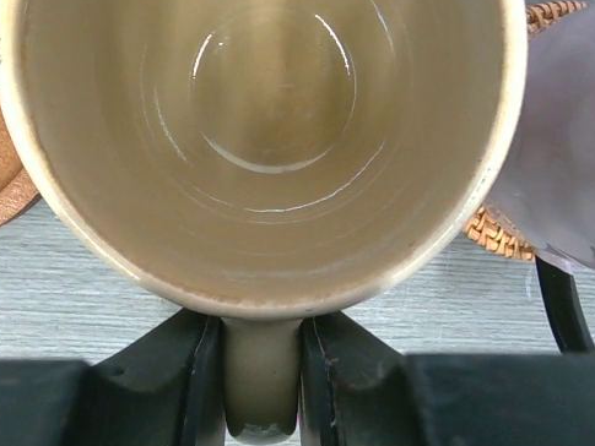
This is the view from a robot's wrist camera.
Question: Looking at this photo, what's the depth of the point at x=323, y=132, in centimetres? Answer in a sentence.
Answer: The camera is separated from the point at x=323, y=132 by 14.1 cm.

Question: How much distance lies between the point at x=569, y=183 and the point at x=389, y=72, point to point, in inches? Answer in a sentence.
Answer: Taking depth into account, the point at x=569, y=183 and the point at x=389, y=72 are 2.1 in apart.

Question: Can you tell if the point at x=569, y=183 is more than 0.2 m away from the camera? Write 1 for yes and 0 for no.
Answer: 0

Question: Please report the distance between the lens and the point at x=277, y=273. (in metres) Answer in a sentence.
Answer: Seen from the camera, the point at x=277, y=273 lies at a depth of 0.098 m.

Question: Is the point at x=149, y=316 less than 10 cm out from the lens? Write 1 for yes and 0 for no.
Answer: 0

